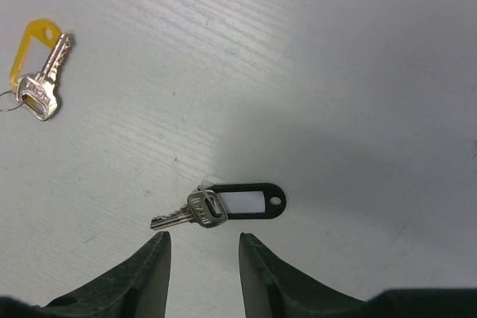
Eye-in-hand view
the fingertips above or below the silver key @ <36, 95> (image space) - Below.
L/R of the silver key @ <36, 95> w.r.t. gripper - Left.
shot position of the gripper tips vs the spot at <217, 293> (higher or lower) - Higher.
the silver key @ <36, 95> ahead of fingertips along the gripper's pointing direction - 8.5cm.
